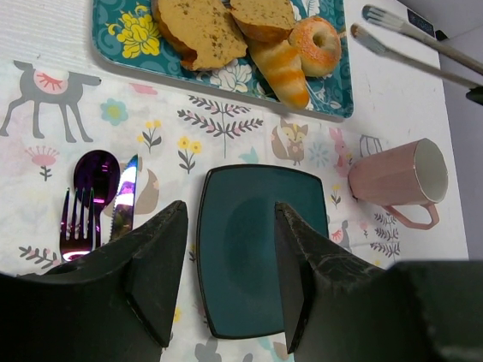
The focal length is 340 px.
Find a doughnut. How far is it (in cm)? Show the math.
Location: (313, 36)
Opposite edges: (304, 19), (330, 71)
Span in pixels = √((330 − 304)² + (71 − 19)²) = 58 px
Physical span ≈ 8.0 cm
Distance = focal length × physical span ÷ span in pixels = 340 × 8.0 ÷ 58 = 46.9 cm
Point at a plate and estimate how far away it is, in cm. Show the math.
Location: (235, 224)
Opposite edges: (258, 336), (264, 165)
Span in pixels = √((264 − 258)² + (336 − 165)²) = 171 px
Physical span ≈ 18.5 cm
Distance = focal length × physical span ÷ span in pixels = 340 × 18.5 ÷ 171 = 36.8 cm
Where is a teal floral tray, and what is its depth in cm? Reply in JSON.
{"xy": [127, 38], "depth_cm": 34.3}
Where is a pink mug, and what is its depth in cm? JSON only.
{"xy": [405, 175], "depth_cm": 41.6}
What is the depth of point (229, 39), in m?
0.386
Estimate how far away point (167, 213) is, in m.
0.128
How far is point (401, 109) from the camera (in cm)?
62.6
